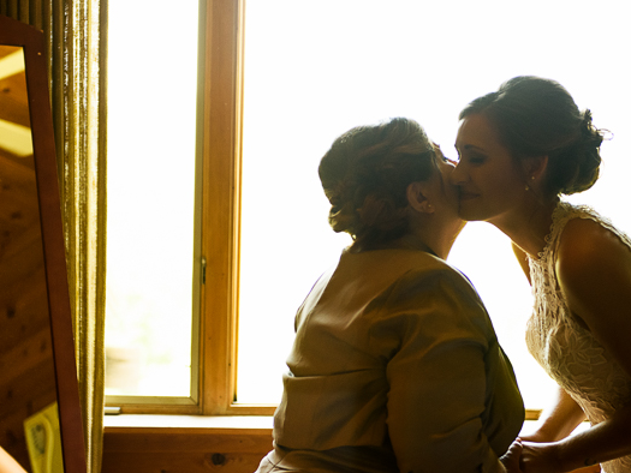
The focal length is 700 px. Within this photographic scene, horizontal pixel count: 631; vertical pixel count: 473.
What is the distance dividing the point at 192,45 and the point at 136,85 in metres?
0.23

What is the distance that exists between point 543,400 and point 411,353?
1.61m

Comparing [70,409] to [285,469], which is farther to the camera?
[70,409]

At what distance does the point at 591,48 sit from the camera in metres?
2.35

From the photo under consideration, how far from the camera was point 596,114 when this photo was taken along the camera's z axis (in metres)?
2.36

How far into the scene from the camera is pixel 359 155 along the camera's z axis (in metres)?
1.11

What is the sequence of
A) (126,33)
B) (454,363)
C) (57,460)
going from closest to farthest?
(454,363), (57,460), (126,33)

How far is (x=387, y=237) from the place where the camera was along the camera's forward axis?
112 cm

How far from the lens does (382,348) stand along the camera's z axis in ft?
3.30

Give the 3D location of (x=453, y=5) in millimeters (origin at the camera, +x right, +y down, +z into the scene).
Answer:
(456, -765, 2323)

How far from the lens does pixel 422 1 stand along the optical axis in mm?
2317

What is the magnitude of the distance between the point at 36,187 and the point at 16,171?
0.22 feet

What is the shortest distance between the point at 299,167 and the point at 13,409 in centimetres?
114

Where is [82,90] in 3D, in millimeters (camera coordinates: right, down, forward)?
(-683, -428, 2031)

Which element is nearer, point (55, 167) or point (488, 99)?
point (488, 99)

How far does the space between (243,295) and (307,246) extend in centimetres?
27

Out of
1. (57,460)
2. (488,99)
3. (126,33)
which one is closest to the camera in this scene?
(488,99)

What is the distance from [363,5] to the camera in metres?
2.31

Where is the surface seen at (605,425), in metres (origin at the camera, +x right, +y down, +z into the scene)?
(0.51, 0.33, 1.24)

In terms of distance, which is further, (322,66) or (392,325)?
(322,66)

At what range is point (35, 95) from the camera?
1.85 meters

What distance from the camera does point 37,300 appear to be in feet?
5.97

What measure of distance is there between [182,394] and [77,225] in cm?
68
